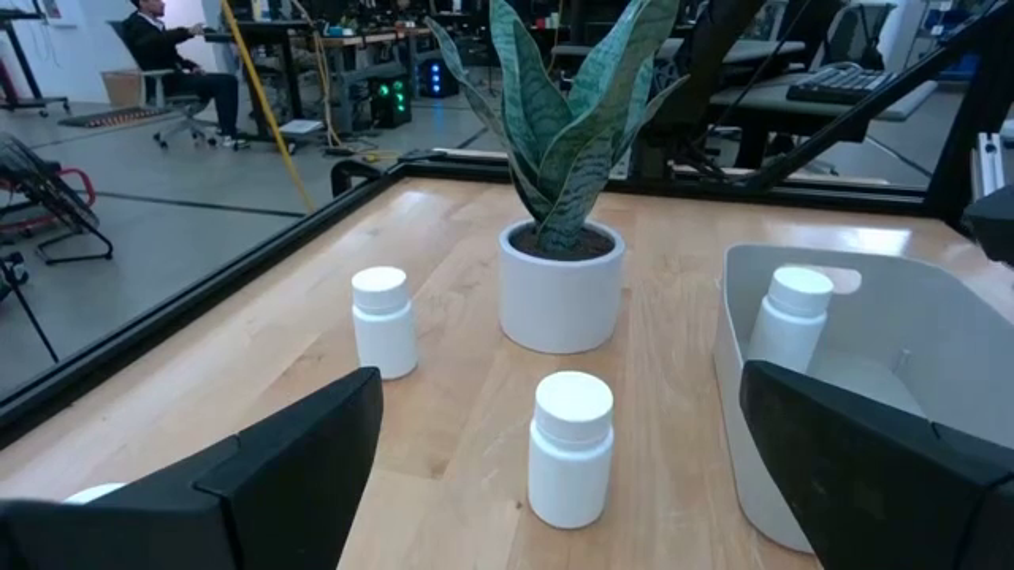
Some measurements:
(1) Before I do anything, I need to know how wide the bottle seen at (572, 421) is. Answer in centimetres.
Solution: 3.8 cm
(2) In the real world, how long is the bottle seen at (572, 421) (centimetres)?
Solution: 7.9 cm
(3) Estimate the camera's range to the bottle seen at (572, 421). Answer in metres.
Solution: 0.226 m
